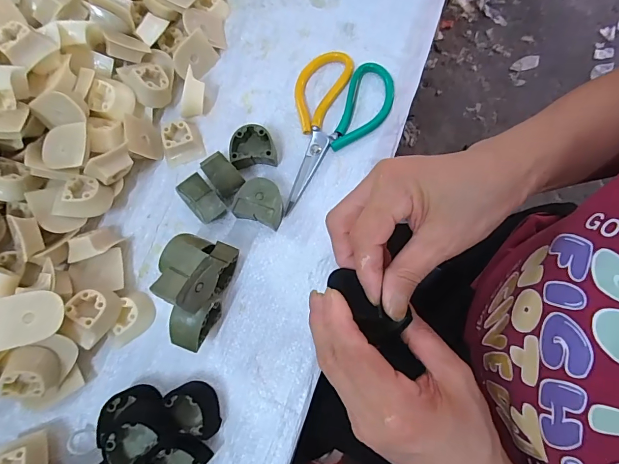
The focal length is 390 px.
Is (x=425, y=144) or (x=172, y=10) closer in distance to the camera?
(x=172, y=10)

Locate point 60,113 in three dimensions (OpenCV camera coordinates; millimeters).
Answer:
(-231, -110, 367)

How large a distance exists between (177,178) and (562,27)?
141.8cm

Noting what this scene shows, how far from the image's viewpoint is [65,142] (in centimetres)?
36.3

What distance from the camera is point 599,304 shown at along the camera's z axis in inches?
7.51

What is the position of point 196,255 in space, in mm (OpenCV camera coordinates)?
(-90, 19, 311)

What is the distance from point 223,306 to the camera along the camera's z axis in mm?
375

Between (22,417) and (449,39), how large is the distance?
1382 millimetres

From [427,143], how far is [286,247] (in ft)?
2.958

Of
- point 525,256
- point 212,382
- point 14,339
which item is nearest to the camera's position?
point 525,256

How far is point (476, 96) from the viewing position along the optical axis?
1.185 meters

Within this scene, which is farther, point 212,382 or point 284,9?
point 284,9

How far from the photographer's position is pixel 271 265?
0.382m

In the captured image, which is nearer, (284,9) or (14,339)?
(14,339)

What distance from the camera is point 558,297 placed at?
21.3 cm

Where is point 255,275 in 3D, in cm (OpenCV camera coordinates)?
(-5.3, 4.3, 38.0)

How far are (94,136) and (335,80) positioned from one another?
253 mm

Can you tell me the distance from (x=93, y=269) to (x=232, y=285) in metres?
0.134

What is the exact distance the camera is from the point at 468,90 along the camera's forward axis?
1.193 metres

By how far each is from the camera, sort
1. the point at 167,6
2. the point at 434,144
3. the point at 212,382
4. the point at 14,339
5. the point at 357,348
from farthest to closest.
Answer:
the point at 434,144 → the point at 167,6 → the point at 212,382 → the point at 14,339 → the point at 357,348

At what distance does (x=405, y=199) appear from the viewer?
0.217 meters

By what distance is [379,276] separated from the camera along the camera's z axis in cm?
23.0

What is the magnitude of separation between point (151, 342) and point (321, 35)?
1.256 feet
